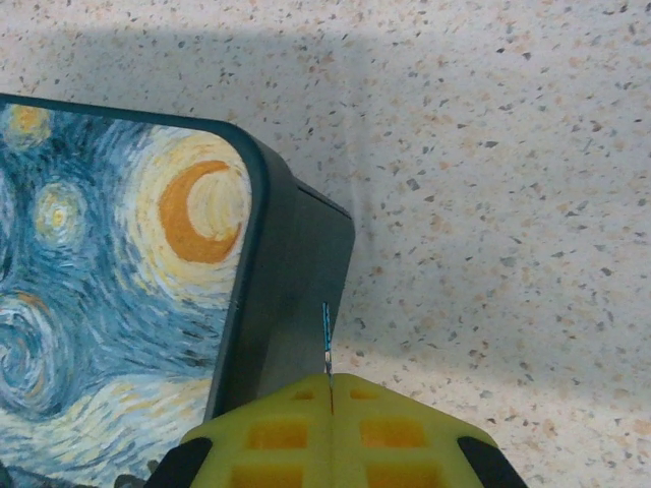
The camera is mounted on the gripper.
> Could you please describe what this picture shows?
A yellow gripper reaches in from the bottom edge beside a dark teal box with a swirling painted night sky on its top, resting on a pale speckled surface.
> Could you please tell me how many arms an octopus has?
Eight arms.
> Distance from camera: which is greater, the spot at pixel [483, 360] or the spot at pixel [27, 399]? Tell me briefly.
Probably the spot at pixel [483, 360].
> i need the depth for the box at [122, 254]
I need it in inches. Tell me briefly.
3.2 inches or so.
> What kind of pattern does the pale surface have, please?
It is speckled with small brown, grey and tan flecks.
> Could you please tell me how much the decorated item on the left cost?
I'm sorry, but I can't tell its price from the photo.
